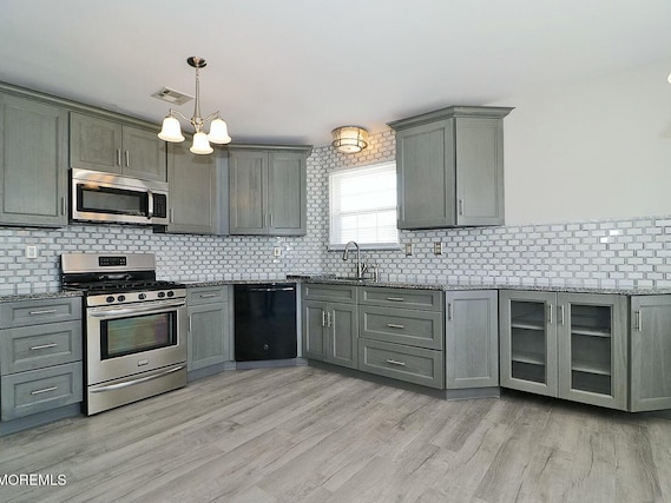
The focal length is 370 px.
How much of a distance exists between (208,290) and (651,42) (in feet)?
12.8

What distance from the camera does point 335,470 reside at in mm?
2017

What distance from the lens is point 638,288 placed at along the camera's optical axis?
9.00ft

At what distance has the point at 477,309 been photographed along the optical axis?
308 cm

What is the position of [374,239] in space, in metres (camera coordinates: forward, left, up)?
(4.19, -0.43, 0.13)

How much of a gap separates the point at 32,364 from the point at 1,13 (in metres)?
2.14

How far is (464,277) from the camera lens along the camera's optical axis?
356 centimetres

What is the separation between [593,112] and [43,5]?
3.75 m

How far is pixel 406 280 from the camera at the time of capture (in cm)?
392

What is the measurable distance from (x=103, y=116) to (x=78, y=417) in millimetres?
2424

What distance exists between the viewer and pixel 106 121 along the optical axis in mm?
3191

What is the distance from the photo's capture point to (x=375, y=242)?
4.17 metres

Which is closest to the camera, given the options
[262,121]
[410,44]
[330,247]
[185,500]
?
[185,500]

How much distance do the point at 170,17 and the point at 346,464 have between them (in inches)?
106

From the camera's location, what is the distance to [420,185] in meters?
3.54

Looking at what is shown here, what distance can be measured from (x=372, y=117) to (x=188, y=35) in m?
1.90

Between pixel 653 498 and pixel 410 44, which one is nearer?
pixel 653 498

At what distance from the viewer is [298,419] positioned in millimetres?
2631

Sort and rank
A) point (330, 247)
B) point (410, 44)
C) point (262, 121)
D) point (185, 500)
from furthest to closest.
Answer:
point (330, 247) → point (262, 121) → point (410, 44) → point (185, 500)

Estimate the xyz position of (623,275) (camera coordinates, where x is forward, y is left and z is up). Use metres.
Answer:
(2.87, -2.15, -0.18)

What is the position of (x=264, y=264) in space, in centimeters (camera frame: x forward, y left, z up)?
(444, 84, -15)

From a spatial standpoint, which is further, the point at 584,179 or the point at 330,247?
the point at 330,247

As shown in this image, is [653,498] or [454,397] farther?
[454,397]
